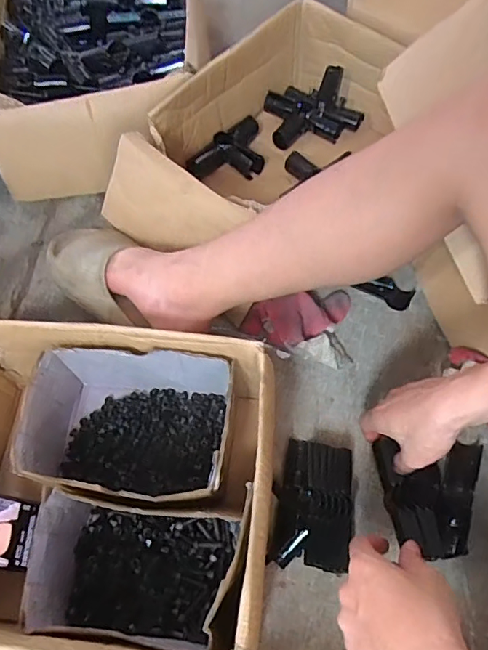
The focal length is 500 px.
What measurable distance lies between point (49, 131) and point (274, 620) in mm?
694

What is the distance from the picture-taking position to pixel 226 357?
52.1 cm

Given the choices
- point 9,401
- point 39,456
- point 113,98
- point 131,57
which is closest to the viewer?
point 39,456

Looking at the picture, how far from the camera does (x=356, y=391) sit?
61.4cm

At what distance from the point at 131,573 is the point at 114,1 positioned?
873 millimetres

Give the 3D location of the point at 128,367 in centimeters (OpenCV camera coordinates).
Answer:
(-13.1, 5.0, 55.6)

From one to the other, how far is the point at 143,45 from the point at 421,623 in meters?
0.83

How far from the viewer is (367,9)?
2.624 feet

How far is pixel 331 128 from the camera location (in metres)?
0.81

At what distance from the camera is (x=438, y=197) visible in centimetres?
44.1

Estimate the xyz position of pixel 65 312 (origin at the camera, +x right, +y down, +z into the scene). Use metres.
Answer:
(-0.247, -0.014, 0.688)

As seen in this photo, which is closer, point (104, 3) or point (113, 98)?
point (113, 98)

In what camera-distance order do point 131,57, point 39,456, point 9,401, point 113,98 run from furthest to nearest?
point 131,57 → point 113,98 → point 9,401 → point 39,456

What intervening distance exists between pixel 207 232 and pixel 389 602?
0.45m

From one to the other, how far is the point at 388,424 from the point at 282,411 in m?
0.15

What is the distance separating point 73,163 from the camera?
76.1cm

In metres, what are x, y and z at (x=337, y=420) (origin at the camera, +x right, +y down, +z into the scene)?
(0.113, 0.118, 0.594)

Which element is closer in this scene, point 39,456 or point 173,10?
point 39,456

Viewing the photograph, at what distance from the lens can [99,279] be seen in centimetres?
61.0

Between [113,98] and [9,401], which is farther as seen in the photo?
[113,98]

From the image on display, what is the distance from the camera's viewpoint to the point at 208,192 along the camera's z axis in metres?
0.61

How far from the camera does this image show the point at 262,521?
41.4 centimetres

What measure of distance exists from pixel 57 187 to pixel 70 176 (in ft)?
0.10
